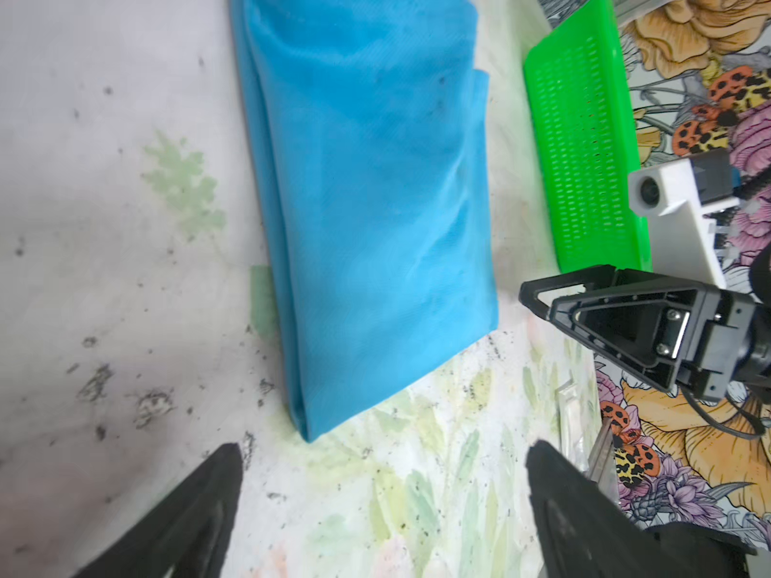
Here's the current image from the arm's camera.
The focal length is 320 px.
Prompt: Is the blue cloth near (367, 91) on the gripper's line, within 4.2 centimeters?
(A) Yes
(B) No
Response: (B) No

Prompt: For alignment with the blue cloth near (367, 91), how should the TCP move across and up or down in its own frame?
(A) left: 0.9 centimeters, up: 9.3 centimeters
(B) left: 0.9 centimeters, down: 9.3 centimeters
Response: (A) left: 0.9 centimeters, up: 9.3 centimeters

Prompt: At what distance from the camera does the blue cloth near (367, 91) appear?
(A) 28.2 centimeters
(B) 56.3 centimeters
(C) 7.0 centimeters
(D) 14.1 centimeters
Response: (D) 14.1 centimeters

